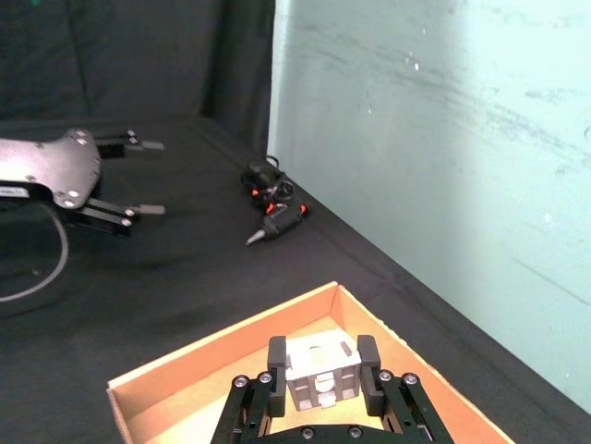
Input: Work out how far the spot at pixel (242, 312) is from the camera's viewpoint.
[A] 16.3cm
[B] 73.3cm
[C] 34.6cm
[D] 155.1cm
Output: C
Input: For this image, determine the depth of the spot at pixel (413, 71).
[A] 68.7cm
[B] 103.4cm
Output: A
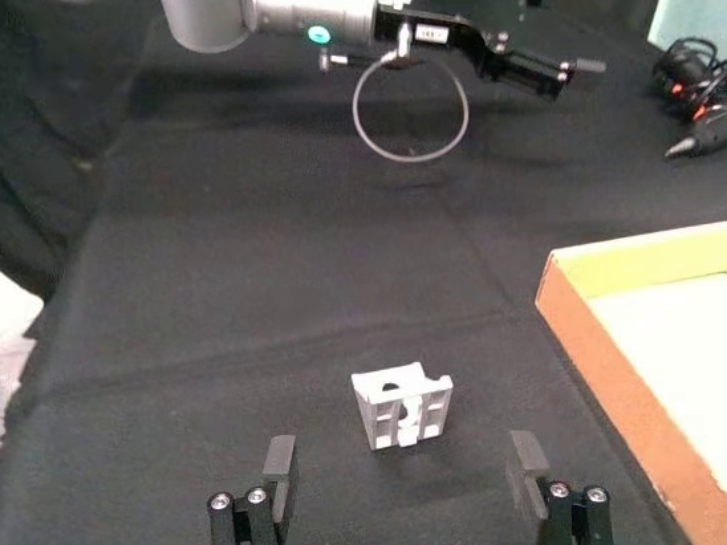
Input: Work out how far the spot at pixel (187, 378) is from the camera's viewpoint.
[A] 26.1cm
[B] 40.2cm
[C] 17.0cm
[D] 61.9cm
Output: A
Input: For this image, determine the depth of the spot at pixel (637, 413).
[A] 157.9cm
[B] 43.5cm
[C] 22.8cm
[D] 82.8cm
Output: C
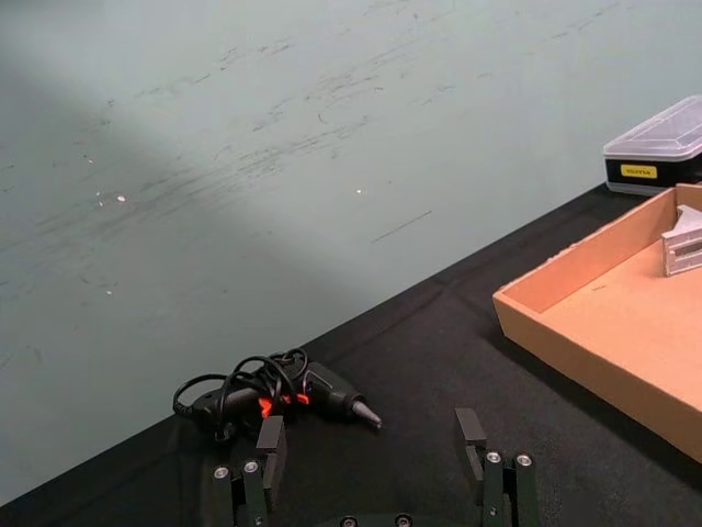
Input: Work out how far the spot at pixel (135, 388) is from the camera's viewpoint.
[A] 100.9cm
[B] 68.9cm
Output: B
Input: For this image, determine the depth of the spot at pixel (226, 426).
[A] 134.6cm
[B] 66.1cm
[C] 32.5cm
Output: C
